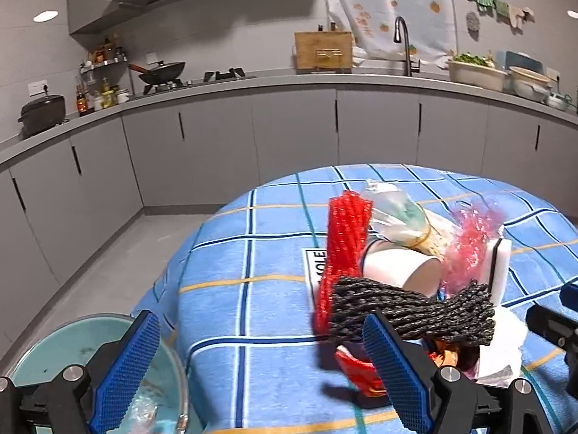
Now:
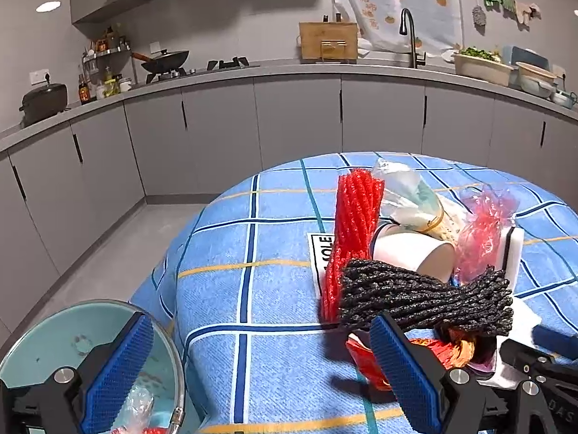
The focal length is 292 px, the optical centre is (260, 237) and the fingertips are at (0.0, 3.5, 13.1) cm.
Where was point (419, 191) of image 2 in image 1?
[406, 209]
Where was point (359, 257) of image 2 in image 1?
[349, 274]
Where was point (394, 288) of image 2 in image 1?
[379, 303]
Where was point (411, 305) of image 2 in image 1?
[395, 319]
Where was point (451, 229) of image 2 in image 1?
[438, 244]
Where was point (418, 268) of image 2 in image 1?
[404, 284]
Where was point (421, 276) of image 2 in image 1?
[405, 292]
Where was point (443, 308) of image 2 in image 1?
[426, 321]
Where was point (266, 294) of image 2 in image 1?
[264, 308]
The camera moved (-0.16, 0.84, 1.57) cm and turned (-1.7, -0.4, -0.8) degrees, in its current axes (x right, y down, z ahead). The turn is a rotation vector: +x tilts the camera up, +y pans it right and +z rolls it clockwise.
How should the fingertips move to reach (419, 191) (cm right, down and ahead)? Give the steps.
In image 1: (406, 209)
Lens distortion: too large to triangulate
Depth by eye ≈ 19.9 cm
Right of the camera ≈ 12.3 cm
Down from the camera ≈ -3.5 cm
Offset = (right, down, depth) - fingertips = (12.3, -3.5, 19.9) - (0.0, 3.5, 13.1) = (12.3, -7.0, 6.8) cm
Between the fingers? no
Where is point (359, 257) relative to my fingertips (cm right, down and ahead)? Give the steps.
In image 1: (349, 274)
Lens distortion: small
Without the rotation = (349, 274) rotated by (1.7, 0.4, 0.8) degrees = (350, 267)
Disparity in y = 267 - 257 = 10 px
Pixels from centre = 267 - 237 = 30 px
Depth = (focal length × move down - pixels from centre × move ahead) / disparity = (292 × 0.84 - 30 × 1.57) / 10 = (245.28 - 47.1) / 10 = 198.18 / 10 = 19.8 cm
Right of the camera ≈ 7.0 cm
Down from the camera ≈ 1.4 cm
Offset = (right, down, depth) - fingertips = (7.0, 1.4, 19.8) - (0.0, 3.5, 13.1) = (7.0, -2.1, 6.7) cm
Between the fingers? no
